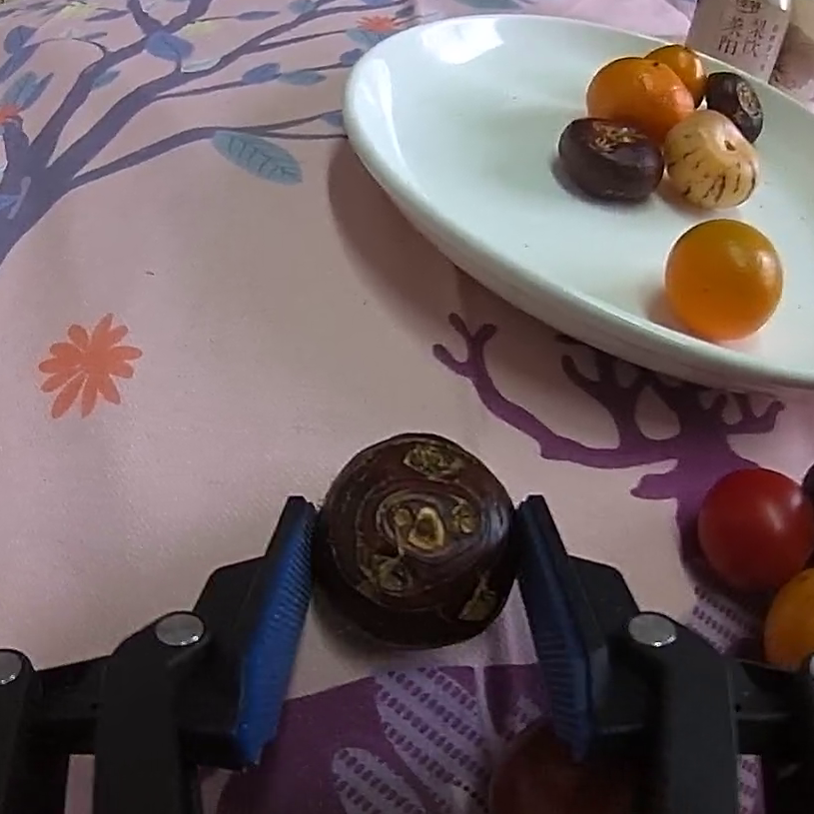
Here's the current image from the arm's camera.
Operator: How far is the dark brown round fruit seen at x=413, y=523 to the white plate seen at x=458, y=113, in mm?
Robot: about 199mm
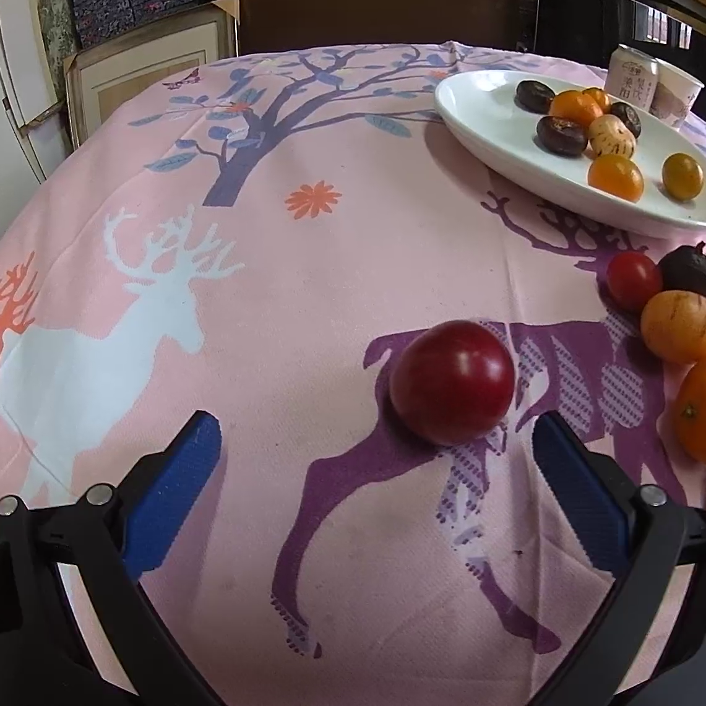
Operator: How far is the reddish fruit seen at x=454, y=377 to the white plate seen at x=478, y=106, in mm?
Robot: about 273mm
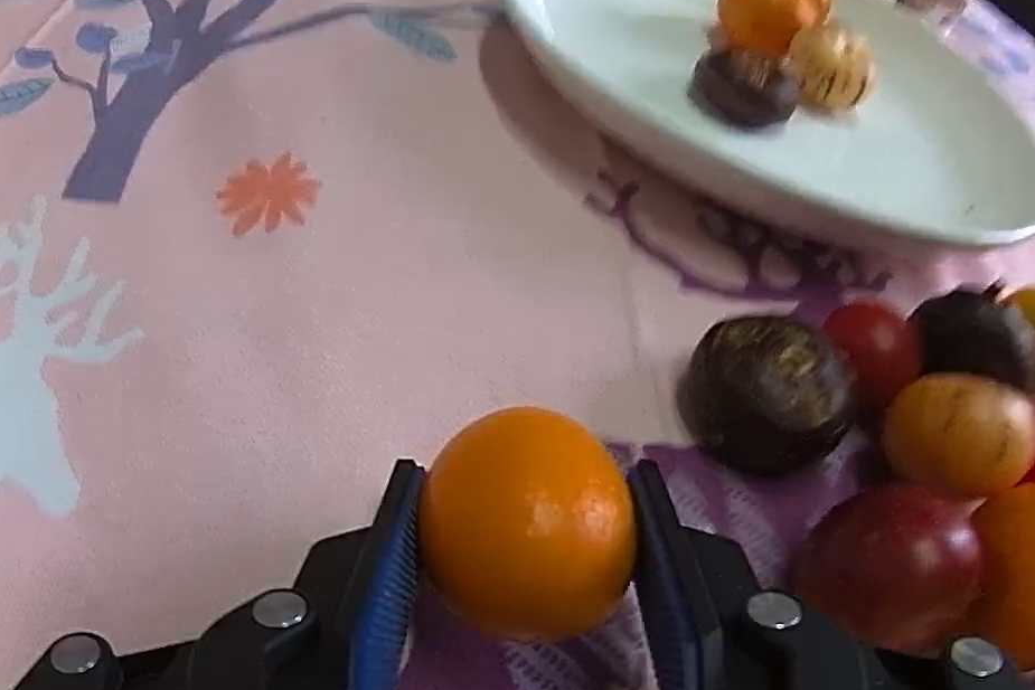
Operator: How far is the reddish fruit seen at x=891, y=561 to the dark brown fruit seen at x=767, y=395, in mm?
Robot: about 49mm
